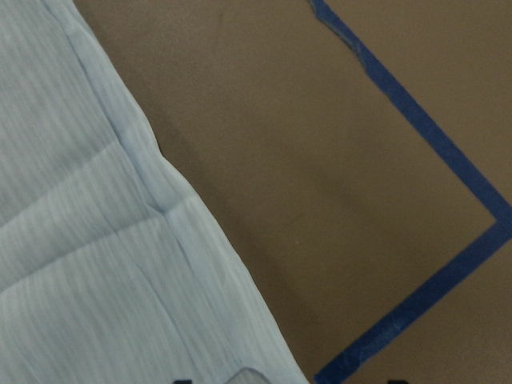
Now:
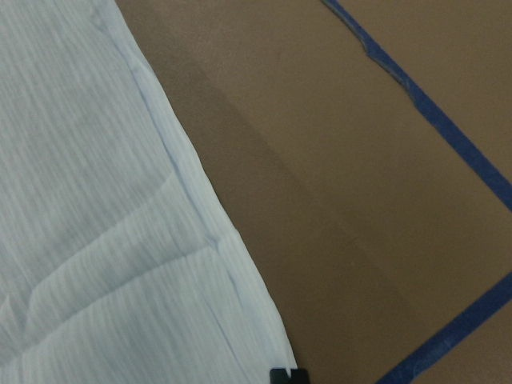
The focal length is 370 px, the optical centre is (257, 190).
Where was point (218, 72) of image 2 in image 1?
[154, 34]
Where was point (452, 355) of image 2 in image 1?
[401, 339]
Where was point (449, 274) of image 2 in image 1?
[399, 252]
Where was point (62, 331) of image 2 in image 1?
out of view
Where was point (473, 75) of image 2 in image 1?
[429, 40]
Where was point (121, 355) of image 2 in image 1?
[38, 345]
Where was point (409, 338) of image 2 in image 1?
[355, 321]
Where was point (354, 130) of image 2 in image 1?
[302, 98]
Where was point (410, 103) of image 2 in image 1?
[361, 69]
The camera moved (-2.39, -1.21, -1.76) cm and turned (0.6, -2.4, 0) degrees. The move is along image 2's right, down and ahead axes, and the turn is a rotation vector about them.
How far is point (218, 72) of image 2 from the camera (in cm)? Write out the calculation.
Match in image 1: (154, 34)
Lens distortion: small
Corrected for the turn = (154, 34) rotated by (-0.6, 2.4, 0) degrees = (171, 40)
Disparity in x = 171 - 218 = -47 px
Pixels from centre = 171 - 257 = -86 px
Depth = (focal length * move right - pixels from centre * move ahead) / disparity = (370 * (-2.39) - (-86) * (-1.76)) / (-47) = (-884.3 - 151.36) / (-47) = -1035.66 / (-47) = 22.0 cm
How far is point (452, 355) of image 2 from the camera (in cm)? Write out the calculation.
Match in image 1: (401, 339)
Lens distortion: small
Corrected for the turn = (401, 339) rotated by (-0.6, 2.4, 0) degrees = (420, 346)
Disparity in x = 420 - 452 = -32 px
Pixels from centre = 420 - 257 = 163 px
Depth = (focal length * move right - pixels from centre * move ahead) / disparity = (370 * (-2.39) - 163 * (-1.76)) / (-32) = (-884.3 - (-286.88)) / (-32) = -597.42 / (-32) = 18.7 cm
